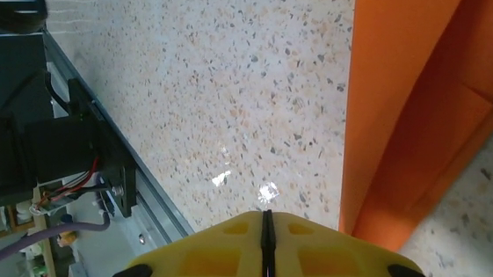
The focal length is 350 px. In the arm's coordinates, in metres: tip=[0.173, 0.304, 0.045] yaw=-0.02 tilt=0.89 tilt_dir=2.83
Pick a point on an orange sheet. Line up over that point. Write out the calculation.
Orange sheet: pixel (448, 45)
Spot straight below the gripper: (351, 186)
Gap right in the picture ≈ 0.027 m
Gap up in the picture ≈ 0.049 m
Picture right, in the arm's axes = (cos(yaw), sin(yaw)) = (cos(-0.02), sin(-0.02)) = (1.000, -0.020)
Picture up, in the arm's axes = (-sin(yaw), cos(yaw)) = (0.020, 1.000)
Move = gap right * picture right + gap up * picture up = 0.027 * (1.000, -0.020) + 0.049 * (0.020, 1.000) = (0.028, 0.048) m
Target = tip + move = (0.173, 0.304) + (0.028, 0.048) = (0.201, 0.352) m
Length of the move = sqrt(0.028^2 + 0.048^2) = 0.056 m
Lined up before the move (within 0.02 m)? 0.056 >= 0.02, so no
